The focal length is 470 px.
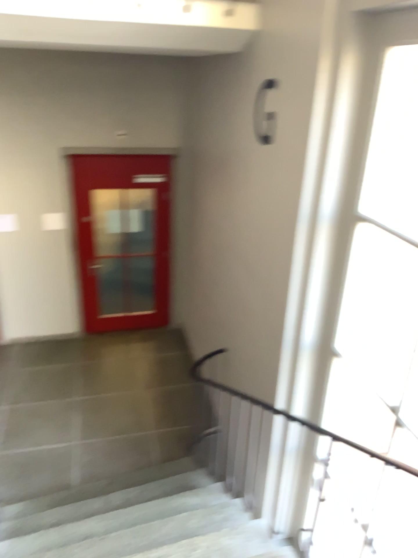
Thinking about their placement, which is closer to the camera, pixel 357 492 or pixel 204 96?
pixel 357 492

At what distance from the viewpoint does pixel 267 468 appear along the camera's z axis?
347cm

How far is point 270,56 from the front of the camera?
2.91 meters

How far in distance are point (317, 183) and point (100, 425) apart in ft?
11.4

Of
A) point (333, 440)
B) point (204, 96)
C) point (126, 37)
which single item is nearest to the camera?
point (333, 440)

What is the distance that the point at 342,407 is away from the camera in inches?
106

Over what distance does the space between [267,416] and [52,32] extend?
2884 millimetres

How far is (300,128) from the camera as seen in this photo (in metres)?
2.60

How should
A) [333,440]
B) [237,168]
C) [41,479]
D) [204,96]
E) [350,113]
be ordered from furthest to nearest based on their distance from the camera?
[204,96], [41,479], [237,168], [350,113], [333,440]

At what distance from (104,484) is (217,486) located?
1.01m

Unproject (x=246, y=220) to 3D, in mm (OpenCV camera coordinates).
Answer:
(277, -439, 3604)

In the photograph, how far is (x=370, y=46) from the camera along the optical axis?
89.9 inches

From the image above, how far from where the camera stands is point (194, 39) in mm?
3170

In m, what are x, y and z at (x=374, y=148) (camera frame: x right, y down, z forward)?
(0.85, -0.66, 2.42)

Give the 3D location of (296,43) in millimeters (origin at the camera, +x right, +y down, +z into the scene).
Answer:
(472, -1278, 2570)

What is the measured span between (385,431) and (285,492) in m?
1.45

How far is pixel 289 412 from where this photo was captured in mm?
3209

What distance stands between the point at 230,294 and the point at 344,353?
4.69 feet

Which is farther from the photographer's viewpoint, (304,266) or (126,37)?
(126,37)

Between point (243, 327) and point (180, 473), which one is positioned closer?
point (243, 327)

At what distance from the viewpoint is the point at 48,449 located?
4.48 meters

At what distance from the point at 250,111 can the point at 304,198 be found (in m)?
1.03

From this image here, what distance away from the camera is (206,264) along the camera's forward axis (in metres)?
4.79
